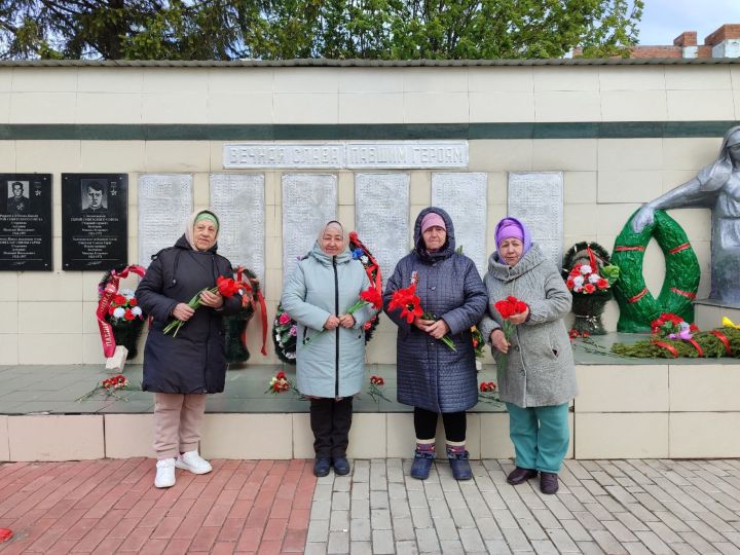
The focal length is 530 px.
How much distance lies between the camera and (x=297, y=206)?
5297mm

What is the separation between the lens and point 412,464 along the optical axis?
134 inches

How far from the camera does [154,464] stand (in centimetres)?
349

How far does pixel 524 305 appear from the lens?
2799 mm

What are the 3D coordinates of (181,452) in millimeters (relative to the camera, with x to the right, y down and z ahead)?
(-1201, 1116, 3350)

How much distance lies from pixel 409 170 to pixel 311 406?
2858mm

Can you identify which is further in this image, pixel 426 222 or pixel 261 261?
pixel 261 261

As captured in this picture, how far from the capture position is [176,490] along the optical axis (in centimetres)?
310

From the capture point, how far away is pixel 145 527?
2.68 metres

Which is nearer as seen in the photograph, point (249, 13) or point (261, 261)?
point (261, 261)

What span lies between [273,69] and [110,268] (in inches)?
102

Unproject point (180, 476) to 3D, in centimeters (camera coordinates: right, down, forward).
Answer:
(-119, 125, 330)

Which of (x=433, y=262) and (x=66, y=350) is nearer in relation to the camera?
(x=433, y=262)

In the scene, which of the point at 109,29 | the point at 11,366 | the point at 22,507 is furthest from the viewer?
the point at 109,29

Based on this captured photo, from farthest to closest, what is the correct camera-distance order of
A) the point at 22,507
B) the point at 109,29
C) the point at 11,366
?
the point at 109,29 > the point at 11,366 > the point at 22,507

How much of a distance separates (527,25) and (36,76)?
992 centimetres

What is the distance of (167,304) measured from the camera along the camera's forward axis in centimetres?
302

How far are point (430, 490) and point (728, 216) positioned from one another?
13.9 feet

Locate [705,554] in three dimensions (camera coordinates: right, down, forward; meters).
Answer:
(1.54, 1.27, 2.41)

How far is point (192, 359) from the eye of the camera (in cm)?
311

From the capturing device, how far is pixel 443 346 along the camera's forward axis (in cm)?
308

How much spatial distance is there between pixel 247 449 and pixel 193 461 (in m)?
0.38

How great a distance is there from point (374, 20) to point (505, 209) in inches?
314
